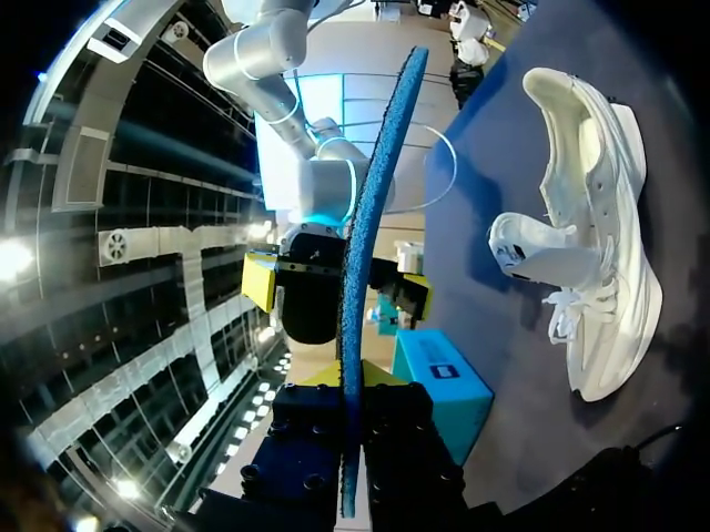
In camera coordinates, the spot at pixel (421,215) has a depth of 211 centimetres.
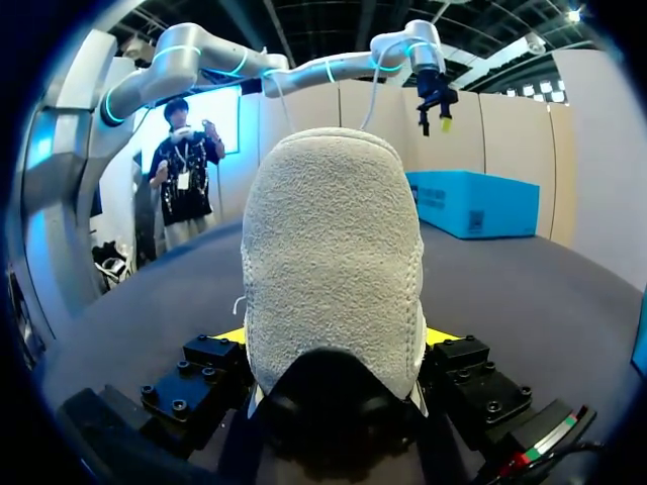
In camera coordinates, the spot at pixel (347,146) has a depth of 7 centimetres.
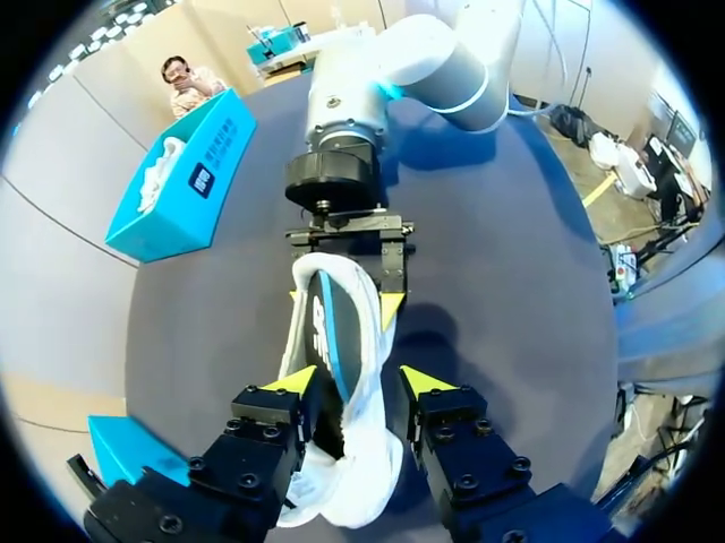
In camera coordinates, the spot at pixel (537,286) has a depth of 23 centimetres.
